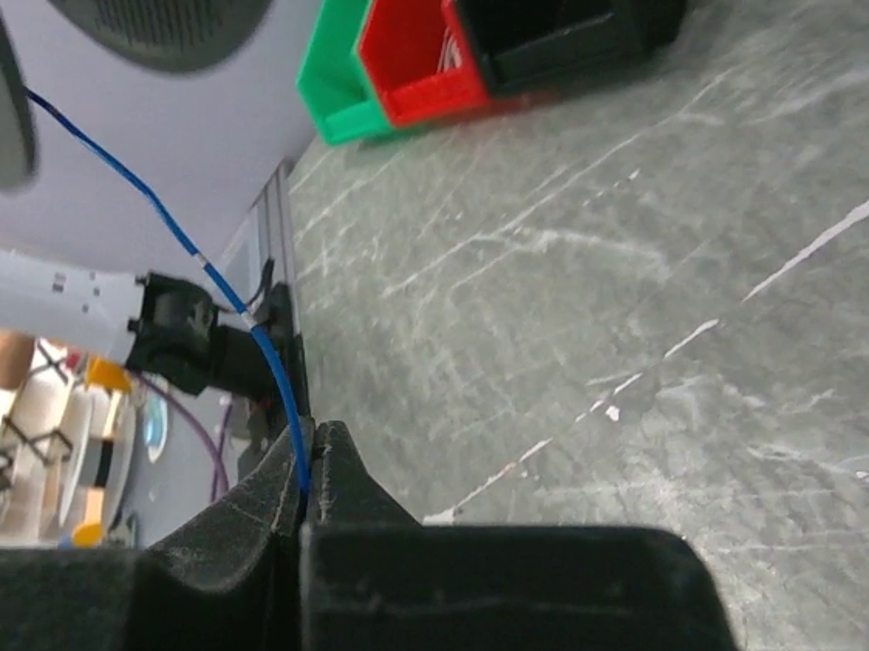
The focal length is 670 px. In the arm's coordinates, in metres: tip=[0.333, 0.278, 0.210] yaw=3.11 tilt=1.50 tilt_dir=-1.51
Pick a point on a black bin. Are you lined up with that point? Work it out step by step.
Black bin: pixel (622, 25)
Going straight down, the gripper lands at: (780, 569)
Error right in the image ≈ 0.037 m (as if seen from straight overhead; perspective puts the point's pixel left of the landing spot)
Error up in the image ≈ 0.252 m
Image right, in the arm's axes = (cos(yaw), sin(yaw)) = (cos(3.11), sin(3.11)) = (-1.000, 0.032)
Image up, in the arm's axes = (-sin(yaw), cos(yaw)) = (-0.032, -1.000)
Move = error right × image right + error up × image up = 0.037 × (-1.000, 0.032) + 0.252 × (-0.032, -1.000) = (-0.045, -0.251) m
New position = tip + move = (0.333, 0.278) + (-0.045, -0.251) = (0.288, 0.027) m
Length of the move = √((-0.045)² + (-0.251)²) = 0.255 m
Lined up (within 0.02 m)? 0.255 ≥ 0.02, so no
